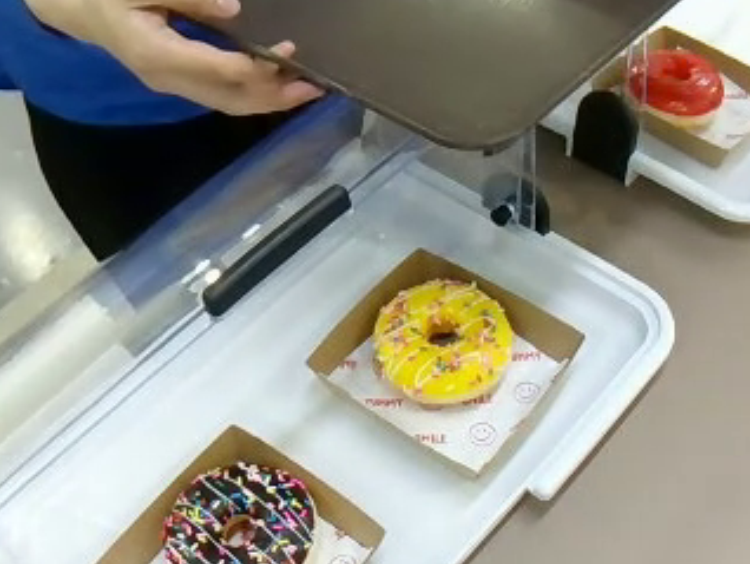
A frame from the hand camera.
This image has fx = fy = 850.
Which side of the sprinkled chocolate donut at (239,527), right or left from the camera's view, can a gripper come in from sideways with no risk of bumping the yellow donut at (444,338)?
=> Left.
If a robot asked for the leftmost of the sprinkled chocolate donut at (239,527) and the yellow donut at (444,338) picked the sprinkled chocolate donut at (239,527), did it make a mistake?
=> No.
